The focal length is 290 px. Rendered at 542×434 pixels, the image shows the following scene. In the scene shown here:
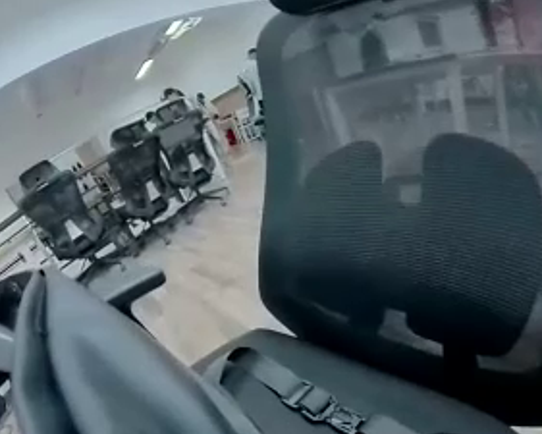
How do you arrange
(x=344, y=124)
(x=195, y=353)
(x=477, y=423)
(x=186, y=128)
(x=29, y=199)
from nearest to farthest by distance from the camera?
(x=477, y=423) → (x=344, y=124) → (x=195, y=353) → (x=29, y=199) → (x=186, y=128)

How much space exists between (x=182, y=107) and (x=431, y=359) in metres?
2.794

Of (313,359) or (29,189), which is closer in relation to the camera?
(313,359)

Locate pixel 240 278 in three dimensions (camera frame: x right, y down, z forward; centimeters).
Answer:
(-16.9, 33.5, 157.9)

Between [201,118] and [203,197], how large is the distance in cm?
92.4

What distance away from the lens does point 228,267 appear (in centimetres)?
175.2

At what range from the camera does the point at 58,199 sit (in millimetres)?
2100

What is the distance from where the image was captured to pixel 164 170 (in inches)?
106.91

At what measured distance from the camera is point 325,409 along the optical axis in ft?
1.034

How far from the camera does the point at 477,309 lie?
279 mm

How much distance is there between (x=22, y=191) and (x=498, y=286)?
9.173 feet

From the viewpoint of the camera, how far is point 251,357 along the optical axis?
0.418 m

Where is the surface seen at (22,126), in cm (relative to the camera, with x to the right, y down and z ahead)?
(-477.6, -218.7, 477.6)

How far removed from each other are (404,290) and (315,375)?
17.8cm

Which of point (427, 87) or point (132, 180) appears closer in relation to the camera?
point (427, 87)

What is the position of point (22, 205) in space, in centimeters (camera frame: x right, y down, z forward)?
(-198.8, -23.4, 193.1)

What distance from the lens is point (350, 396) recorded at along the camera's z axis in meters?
0.335

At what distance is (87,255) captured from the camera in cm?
231.0

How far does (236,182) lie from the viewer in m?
3.749

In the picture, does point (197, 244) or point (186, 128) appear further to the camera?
point (186, 128)

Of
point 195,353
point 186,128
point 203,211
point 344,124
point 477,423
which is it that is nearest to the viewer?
point 477,423

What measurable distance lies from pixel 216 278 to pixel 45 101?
5.905m

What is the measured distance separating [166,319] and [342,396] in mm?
1332
